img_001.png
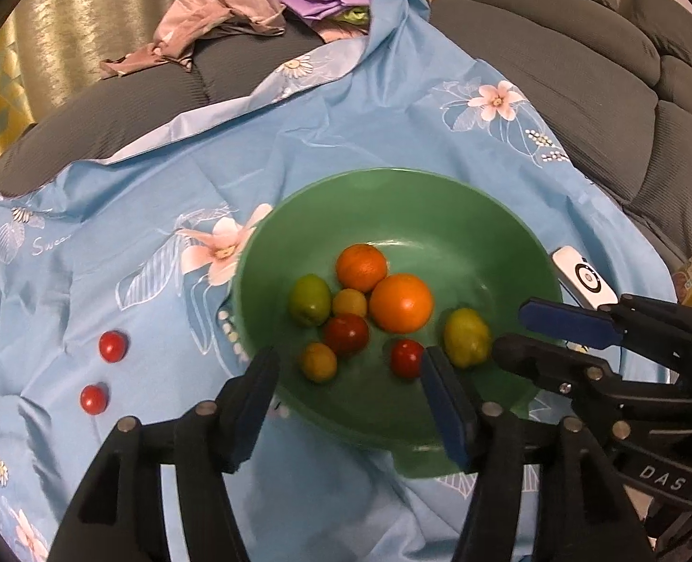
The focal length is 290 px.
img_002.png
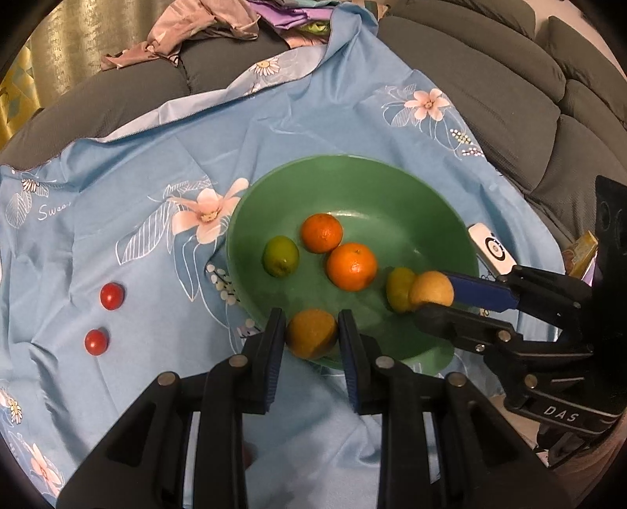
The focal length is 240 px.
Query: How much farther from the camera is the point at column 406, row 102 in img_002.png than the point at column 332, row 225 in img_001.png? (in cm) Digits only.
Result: 24.1
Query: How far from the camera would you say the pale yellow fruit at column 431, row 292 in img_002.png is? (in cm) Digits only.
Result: 11.5
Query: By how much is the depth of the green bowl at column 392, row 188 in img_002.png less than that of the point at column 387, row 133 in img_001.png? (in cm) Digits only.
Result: 18.7
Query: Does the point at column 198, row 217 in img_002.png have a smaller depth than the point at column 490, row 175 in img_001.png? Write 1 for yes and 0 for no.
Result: 1
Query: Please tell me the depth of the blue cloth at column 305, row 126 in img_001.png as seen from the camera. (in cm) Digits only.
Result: 38.5
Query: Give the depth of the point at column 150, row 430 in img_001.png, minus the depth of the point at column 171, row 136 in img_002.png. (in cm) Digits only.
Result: -30.4
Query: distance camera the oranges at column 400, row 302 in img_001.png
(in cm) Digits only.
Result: 19.4
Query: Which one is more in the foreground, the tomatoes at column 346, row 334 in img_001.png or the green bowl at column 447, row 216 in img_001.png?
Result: tomatoes
